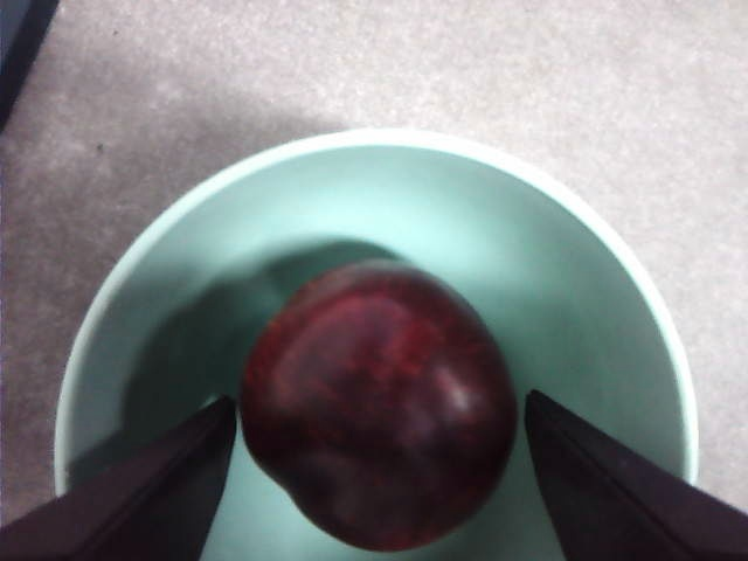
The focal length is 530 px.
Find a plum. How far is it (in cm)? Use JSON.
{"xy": [380, 403], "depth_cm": 9.7}
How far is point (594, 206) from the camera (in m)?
0.165
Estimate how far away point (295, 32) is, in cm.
16.2
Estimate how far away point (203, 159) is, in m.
0.158
